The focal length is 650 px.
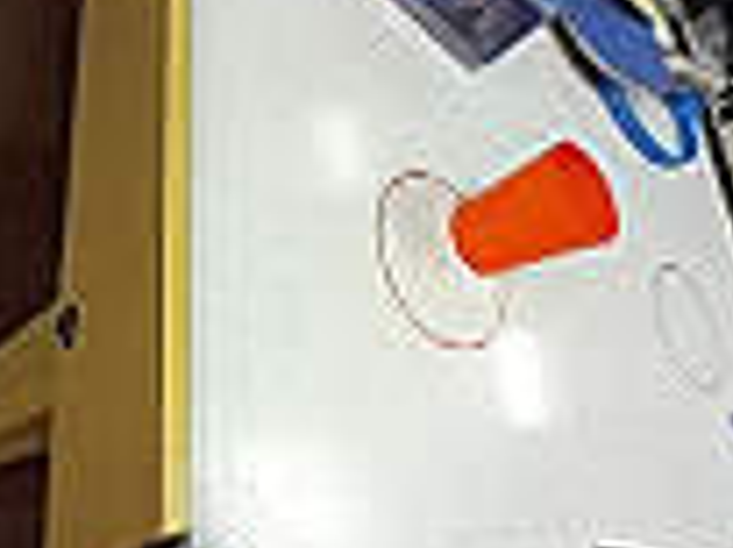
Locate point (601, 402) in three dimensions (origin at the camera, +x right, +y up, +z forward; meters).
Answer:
(0.178, -0.099, 0.521)

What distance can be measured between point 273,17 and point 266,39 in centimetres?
2.1

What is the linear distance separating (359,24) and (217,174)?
0.198 metres

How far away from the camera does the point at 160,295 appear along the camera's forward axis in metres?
0.276

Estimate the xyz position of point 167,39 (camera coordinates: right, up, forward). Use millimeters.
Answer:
(-102, 120, 321)

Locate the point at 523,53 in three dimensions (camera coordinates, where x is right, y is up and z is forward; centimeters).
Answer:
(14.3, 20.6, 62.9)

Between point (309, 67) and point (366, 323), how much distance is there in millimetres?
171

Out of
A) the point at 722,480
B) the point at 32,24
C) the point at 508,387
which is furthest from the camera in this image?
the point at 32,24

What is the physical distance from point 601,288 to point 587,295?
0.092 ft

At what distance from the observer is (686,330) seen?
66.8 centimetres

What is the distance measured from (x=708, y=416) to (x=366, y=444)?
427mm

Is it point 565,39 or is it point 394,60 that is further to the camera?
point 565,39

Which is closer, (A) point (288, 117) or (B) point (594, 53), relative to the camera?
(A) point (288, 117)

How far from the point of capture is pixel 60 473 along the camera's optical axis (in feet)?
1.082

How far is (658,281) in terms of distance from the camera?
66.0cm

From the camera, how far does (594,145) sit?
2.182ft

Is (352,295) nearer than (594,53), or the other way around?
(352,295)

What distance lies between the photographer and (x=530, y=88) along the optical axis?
615 millimetres

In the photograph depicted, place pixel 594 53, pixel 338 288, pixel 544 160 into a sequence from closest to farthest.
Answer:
pixel 338 288 < pixel 544 160 < pixel 594 53

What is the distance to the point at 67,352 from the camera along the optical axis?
355mm

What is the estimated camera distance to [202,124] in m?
0.341

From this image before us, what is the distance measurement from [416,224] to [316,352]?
13.5 centimetres

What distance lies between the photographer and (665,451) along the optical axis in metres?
0.561
